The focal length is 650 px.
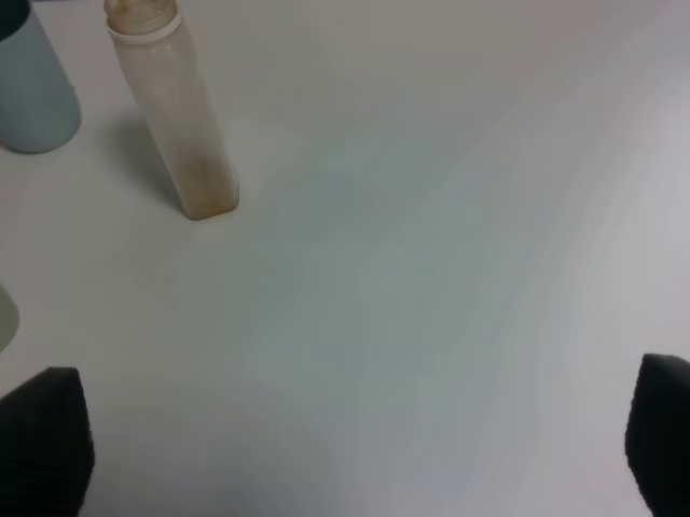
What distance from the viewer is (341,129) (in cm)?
47.5

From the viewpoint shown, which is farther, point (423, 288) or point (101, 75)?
point (101, 75)

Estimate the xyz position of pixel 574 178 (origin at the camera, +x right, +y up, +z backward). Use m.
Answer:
(0.151, 0.054, -0.439)

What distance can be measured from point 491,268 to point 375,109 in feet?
0.53

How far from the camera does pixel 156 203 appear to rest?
1.457 ft

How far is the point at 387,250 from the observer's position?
408 millimetres

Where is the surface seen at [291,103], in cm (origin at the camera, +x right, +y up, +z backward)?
(-4.2, 11.7, -49.5)

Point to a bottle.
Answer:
[174, 107]

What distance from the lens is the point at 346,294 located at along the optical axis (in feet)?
1.28

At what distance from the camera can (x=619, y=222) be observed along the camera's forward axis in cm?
41.6

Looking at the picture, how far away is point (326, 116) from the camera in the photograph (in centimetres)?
48.5

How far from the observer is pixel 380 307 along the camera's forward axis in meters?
0.38

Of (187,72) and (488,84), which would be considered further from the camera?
(488,84)

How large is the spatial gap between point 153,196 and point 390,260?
0.17m

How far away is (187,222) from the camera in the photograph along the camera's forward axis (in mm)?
432

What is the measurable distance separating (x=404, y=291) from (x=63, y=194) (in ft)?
0.82

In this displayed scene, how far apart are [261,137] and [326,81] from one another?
0.251 feet
